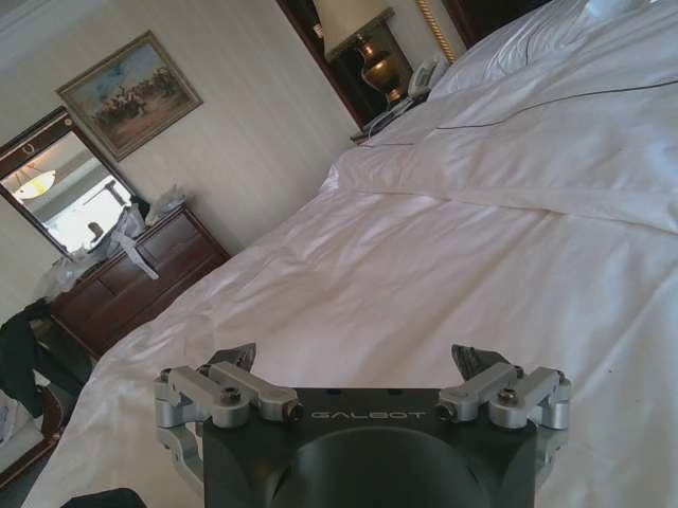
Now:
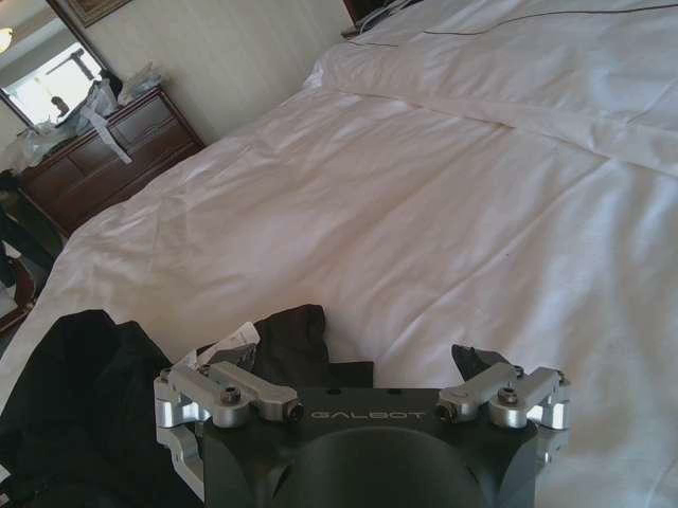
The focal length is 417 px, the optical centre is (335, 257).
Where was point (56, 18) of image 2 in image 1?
[92, 157]
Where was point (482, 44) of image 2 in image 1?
[505, 133]
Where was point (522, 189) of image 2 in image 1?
[602, 285]
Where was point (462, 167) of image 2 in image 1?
[516, 263]
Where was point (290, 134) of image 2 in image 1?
[314, 239]
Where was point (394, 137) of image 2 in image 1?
[428, 234]
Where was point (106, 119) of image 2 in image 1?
[135, 240]
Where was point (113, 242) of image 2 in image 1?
[140, 368]
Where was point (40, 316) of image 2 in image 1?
[60, 463]
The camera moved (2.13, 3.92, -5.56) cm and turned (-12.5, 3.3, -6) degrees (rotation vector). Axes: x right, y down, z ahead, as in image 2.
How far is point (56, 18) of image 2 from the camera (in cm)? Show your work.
Same point in image 1: (92, 157)
Lens distortion: small
Without the rotation = (92, 157) rotated by (12.5, -3.3, 6) degrees = (53, 17)
Disparity in x = 53 - 56 = -3 px, too small to triangulate
Depth by eye: about 274.8 cm
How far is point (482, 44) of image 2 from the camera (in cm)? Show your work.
Same point in image 1: (505, 133)
Lens distortion: small
Without the rotation = (505, 133) rotated by (12.5, -3.3, 6) degrees = (509, 49)
Disparity in x = 509 - 482 = 27 px
Pixels from centre = 509 - 335 = 174 px
Depth = (focal length * move right - pixels from centre * move ahead) / disparity = (417 * 2.13 - 174 * (-5.56)) / 27 = (888.21 - (-967.44)) / 27 = 1855.65 / 27 = 68.7 cm
